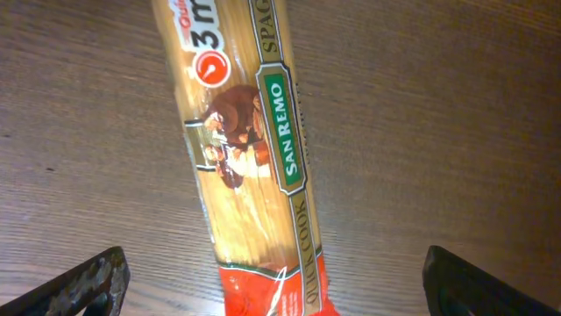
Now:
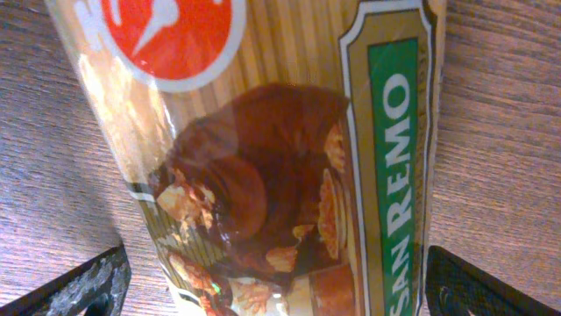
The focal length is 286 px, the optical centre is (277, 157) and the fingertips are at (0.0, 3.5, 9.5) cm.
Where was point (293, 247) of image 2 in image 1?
[246, 133]
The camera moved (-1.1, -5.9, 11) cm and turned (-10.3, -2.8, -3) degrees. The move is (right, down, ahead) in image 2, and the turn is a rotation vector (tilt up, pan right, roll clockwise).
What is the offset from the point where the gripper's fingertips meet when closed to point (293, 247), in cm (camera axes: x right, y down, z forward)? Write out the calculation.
Match in image 1: (246, 133)
Lens distortion: small
Corrected for the turn = (246, 133) rotated by (10.3, 2.8, 3) degrees = (262, 79)
Shift in y = 79 - 247 = -168 px
Pixels from centre = 79 - 157 = -78 px
Depth = (focal length * move down - pixels from centre * move ahead) / shift = (286 * (-5.9) - (-78) * 11) / (-168) = (-1687.4 - (-858)) / (-168) = -829.4 / (-168) = 4.9 cm
Right of the camera = (x - centre x) * depth / focal length = (293 - 277) * 4.9 / 286 = 0.3 cm
Down from the camera = (y - centre y) * depth / focal length = (247 - 157) * 4.9 / 286 = 1.5 cm
Offset = (right, down, depth) - fingertips = (0.3, 1.5, 4.9) - (0.0, 3.5, 9.5) = (0.3, -2.0, -4.6) cm
Would the fingertips close on that exact spot? no
